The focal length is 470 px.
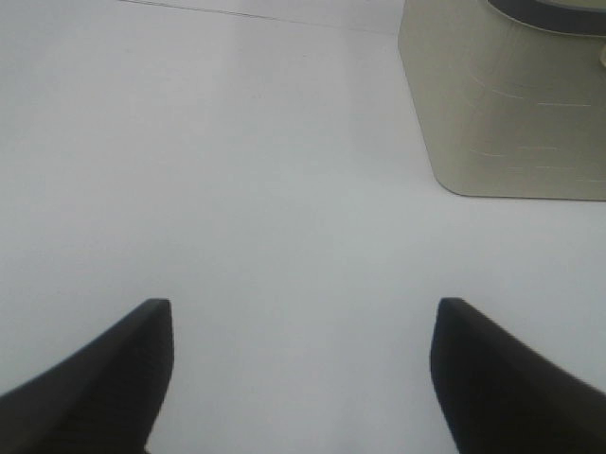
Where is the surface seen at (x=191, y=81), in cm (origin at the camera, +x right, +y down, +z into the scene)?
(-12.9, -15.0, 55.3)

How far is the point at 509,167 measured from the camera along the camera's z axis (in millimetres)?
431

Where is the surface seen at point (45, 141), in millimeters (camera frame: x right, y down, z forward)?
(-256, -69, 476)

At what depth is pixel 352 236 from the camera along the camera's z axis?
0.426 meters

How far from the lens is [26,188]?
1.427 ft

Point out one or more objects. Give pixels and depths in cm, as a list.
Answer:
- beige box [511, 104]: 37.6 cm

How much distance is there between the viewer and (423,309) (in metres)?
0.383

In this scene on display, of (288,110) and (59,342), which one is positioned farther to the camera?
(288,110)

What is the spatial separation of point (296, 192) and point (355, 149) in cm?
8.9

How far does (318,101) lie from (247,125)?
9.2 cm

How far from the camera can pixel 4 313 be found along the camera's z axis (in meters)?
0.357

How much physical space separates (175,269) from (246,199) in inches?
3.77

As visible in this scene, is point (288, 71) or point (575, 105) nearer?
point (575, 105)

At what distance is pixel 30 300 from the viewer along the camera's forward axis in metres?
0.364

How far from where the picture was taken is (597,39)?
330 millimetres

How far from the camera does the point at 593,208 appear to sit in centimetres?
46.3

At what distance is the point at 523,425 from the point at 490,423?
13 mm

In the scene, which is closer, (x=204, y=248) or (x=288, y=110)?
(x=204, y=248)
